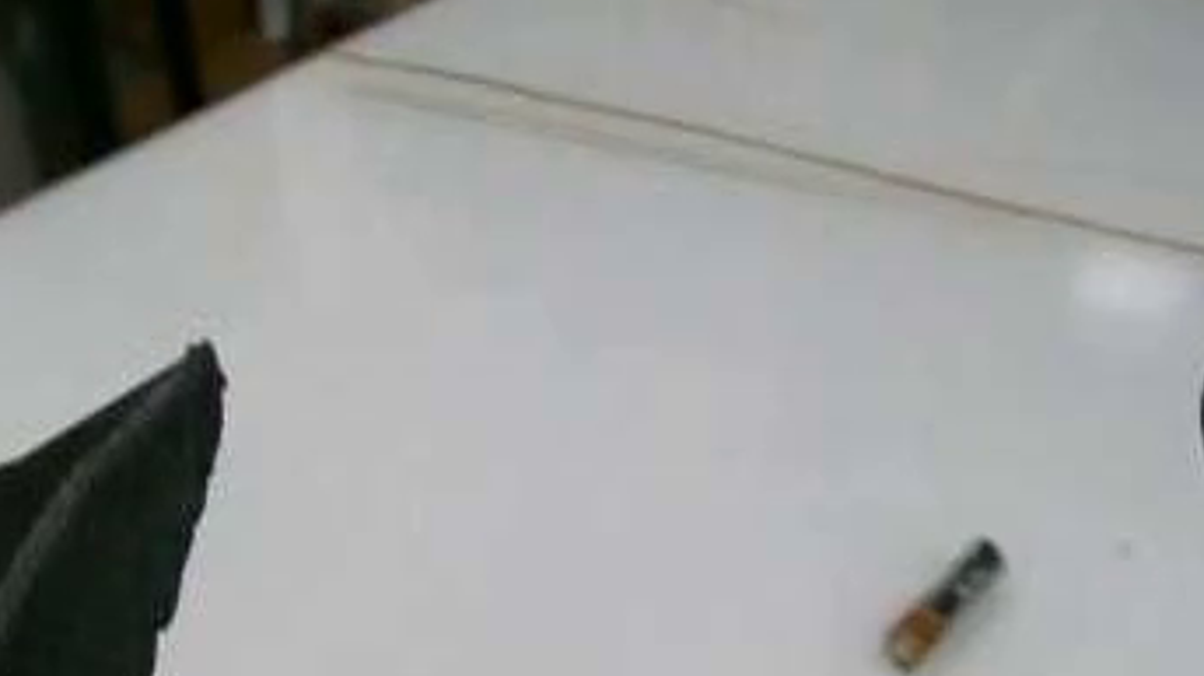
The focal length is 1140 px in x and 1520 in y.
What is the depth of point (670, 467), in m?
0.35
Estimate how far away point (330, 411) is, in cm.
38.1
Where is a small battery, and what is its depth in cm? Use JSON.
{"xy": [946, 600], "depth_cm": 29.2}
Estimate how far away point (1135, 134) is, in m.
0.50
